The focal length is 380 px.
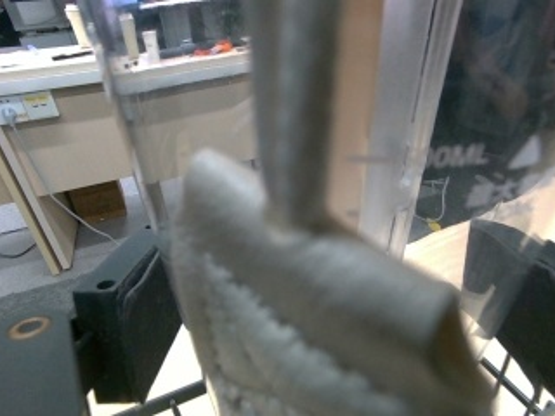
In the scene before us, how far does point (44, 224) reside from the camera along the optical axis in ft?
4.573

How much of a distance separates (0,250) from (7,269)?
169 millimetres

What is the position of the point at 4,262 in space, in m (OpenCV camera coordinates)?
(-1.097, 0.220, 1.567)

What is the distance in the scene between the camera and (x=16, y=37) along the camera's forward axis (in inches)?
124.11

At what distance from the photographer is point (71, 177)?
1358 millimetres

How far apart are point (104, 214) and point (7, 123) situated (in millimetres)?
662

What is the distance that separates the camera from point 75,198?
1.689 meters

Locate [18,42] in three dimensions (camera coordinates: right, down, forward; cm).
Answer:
(-210.3, -134.8, 316.2)

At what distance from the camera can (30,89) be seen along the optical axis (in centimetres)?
116.2

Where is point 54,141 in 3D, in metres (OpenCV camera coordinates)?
(-0.732, -0.220, 1.276)

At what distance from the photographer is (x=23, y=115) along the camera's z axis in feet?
3.930

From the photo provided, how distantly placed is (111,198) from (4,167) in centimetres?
55.1

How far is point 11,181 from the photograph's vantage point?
1286mm

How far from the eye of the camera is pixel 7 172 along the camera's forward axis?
126.8cm

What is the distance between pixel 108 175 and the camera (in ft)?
4.589
